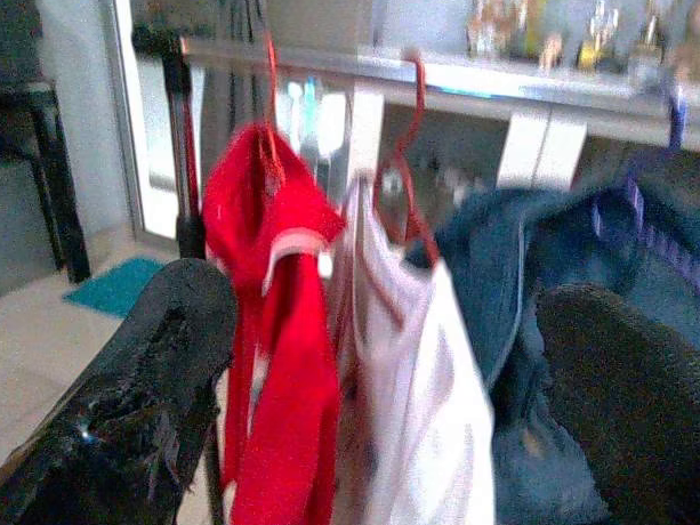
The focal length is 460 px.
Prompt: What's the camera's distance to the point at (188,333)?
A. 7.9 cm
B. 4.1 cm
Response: A

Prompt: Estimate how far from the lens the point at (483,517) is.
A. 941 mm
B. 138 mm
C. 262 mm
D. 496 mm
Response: C

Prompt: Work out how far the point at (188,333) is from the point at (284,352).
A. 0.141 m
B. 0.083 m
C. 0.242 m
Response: C

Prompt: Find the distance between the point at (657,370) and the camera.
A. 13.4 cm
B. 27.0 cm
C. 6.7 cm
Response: C

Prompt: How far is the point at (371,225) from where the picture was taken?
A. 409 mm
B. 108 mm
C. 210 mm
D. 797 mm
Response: A

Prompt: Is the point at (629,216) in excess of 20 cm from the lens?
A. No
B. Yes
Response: B

